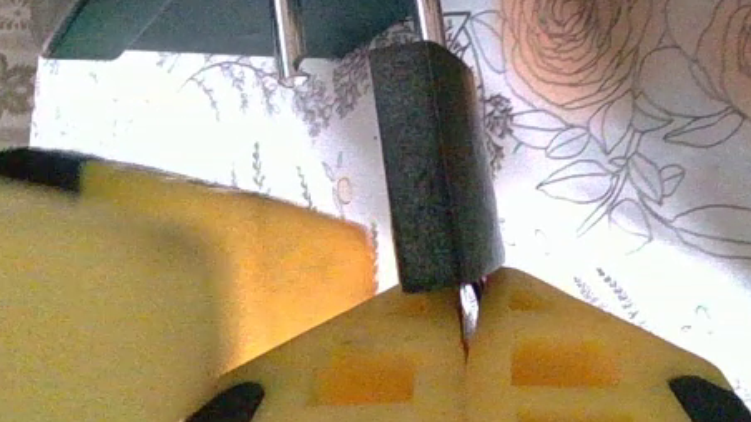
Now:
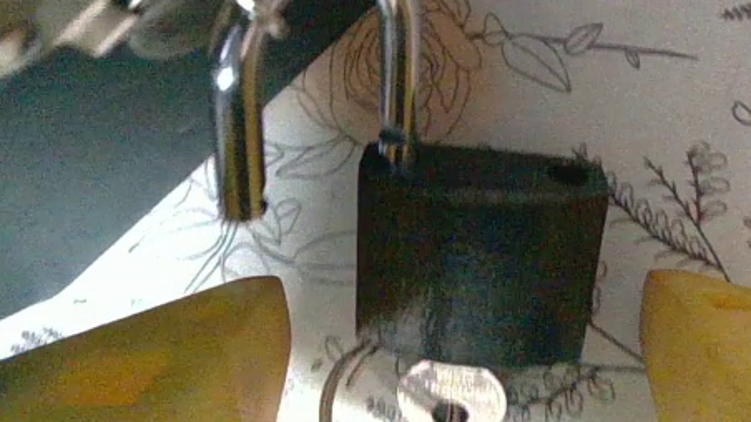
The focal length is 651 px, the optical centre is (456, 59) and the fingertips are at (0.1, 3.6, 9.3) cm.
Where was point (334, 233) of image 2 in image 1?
[717, 204]
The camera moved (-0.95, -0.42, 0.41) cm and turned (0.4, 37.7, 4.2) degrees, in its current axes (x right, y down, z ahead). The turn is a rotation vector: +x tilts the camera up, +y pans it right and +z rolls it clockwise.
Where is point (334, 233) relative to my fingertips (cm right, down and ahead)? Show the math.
Match in image 1: (717, 204)
Lens distortion: small
Corrected for the turn = (717, 204) rotated by (-0.4, -37.7, -4.2) degrees = (281, 200)
Parallax in x = 281 - 334 = -53 px
Pixels from centre = 281 - 456 = -175 px
Depth = (focal length * move right - pixels from centre * move ahead) / parallax = (651 * (-0.95) - (-175) * 0.41) / (-53) = (-618.45 - (-71.75)) / (-53) = -546.7 / (-53) = 10.3 cm
Right of the camera = (x - centre x) * depth / focal length = (334 - 456) * 10.3 / 651 = -1.9 cm
Down from the camera = (y - centre y) * depth / focal length = (233 - 59) * 10.3 / 651 = 2.8 cm
From the fingertips = (right, down, depth) - fingertips = (-1.9, 2.8, 10.3) - (0.1, 3.6, 9.3) = (-2.0, -0.8, 1.0) cm
Would the fingertips close on that exact spot? maybe
